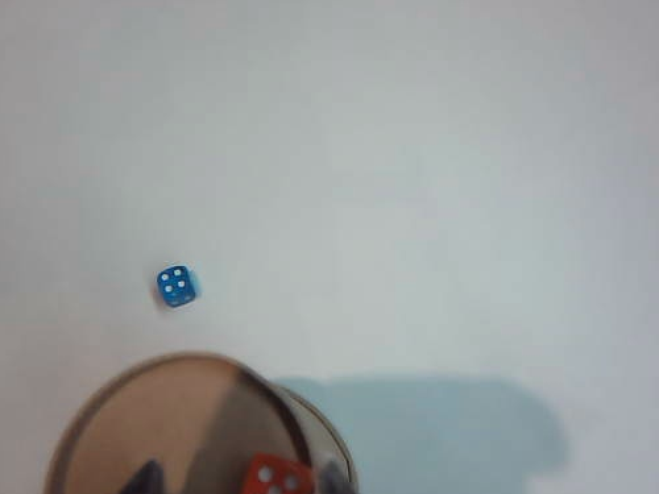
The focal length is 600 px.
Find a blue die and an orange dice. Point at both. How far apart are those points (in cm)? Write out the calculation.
Blue die: pixel (177, 289), depth ≈ 21.8 cm
Orange dice: pixel (277, 493), depth ≈ 11.2 cm
Gap across the image ≈ 4.8 cm
Depth gap = 21.8 - 11.2 = 10.6 cm
Total distance = sqrt(gap across the image^2 + depth gap^2) = sqrt(4.8^2 + 10.6^2) = 11.6 cm
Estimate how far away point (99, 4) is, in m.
0.294
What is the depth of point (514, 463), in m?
0.199
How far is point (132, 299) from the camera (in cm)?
22.9
